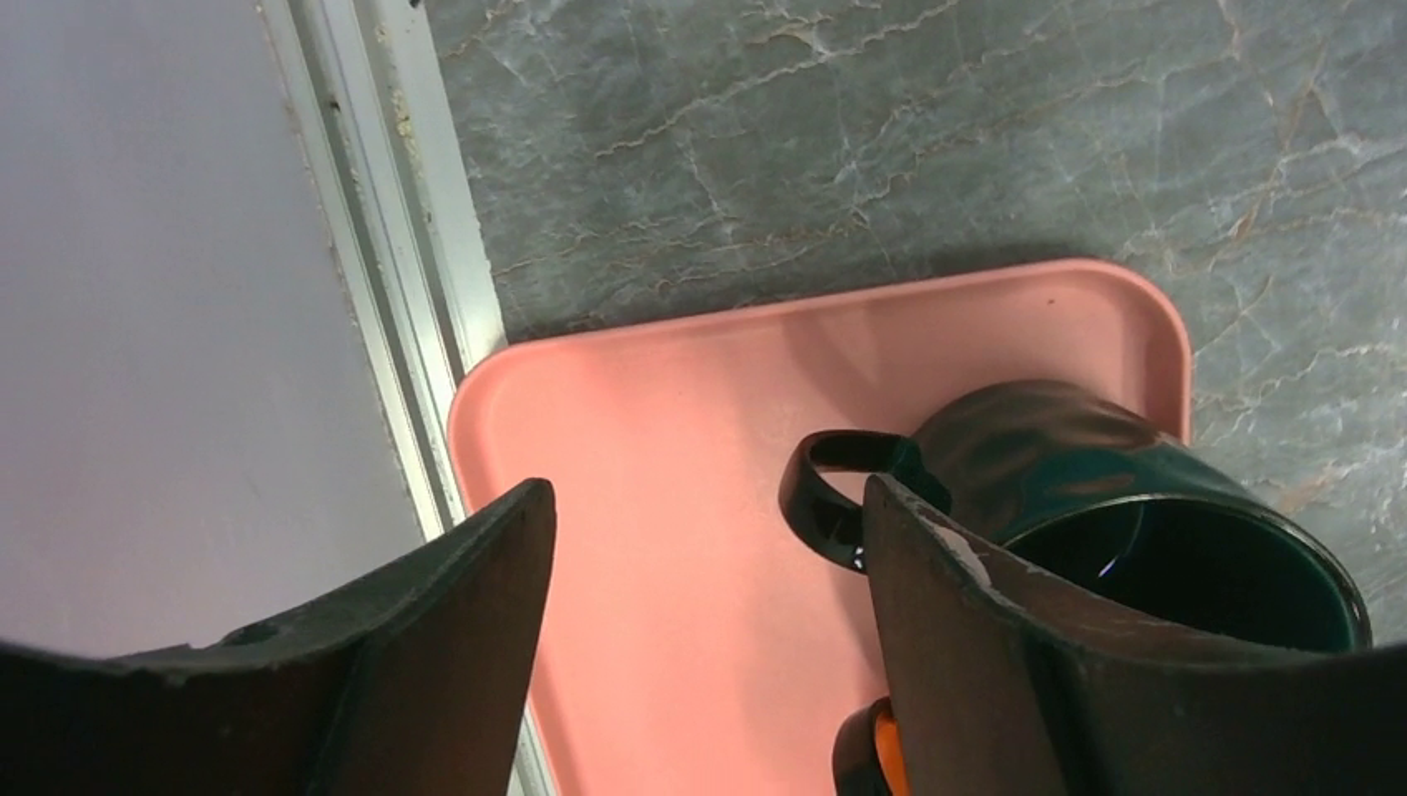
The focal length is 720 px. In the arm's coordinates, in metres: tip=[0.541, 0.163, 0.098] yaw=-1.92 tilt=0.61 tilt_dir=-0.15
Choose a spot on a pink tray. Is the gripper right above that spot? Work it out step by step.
Pink tray: pixel (662, 430)
Where the gripper would land: (740, 390)
Error right in the picture ≈ -0.025 m
Error up in the picture ≈ -0.014 m
Picture right, in the arm's axes = (cos(yaw), sin(yaw)) = (cos(-1.92), sin(-1.92)) = (-0.342, -0.940)
Picture up, in the arm's axes = (-sin(yaw), cos(yaw)) = (0.940, -0.342)
Move = error right * picture right + error up * picture up = -0.025 * (-0.342, -0.940) + (-0.014) * (0.940, -0.342) = (-0.005, 0.028) m
Goal = tip + move = (0.541, 0.163) + (-0.005, 0.028) = (0.536, 0.191) m
Distance to move = sqrt((-0.005)^2 + 0.028^2) = 0.028 m
Lined up (within 0.02 m)? 0.028 >= 0.02, so no
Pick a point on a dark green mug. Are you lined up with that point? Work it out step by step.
Dark green mug: pixel (1061, 465)
Where the gripper would land: (740, 390)
Error right in the picture ≈ 0.074 m
Error up in the picture ≈ 0.004 m
Picture right, in the arm's axes = (cos(yaw), sin(yaw)) = (cos(-1.92), sin(-1.92)) = (-0.342, -0.940)
Picture up, in the arm's axes = (-sin(yaw), cos(yaw)) = (0.940, -0.342)
Move = error right * picture right + error up * picture up = 0.074 * (-0.342, -0.940) + 0.004 * (0.940, -0.342) = (-0.022, -0.071) m
Goal = tip + move = (0.541, 0.163) + (-0.022, -0.071) = (0.519, 0.092) m
Distance to move = sqrt((-0.022)^2 + (-0.071)^2) = 0.074 m
Lined up (within 0.02 m)? 0.074 >= 0.02, so no
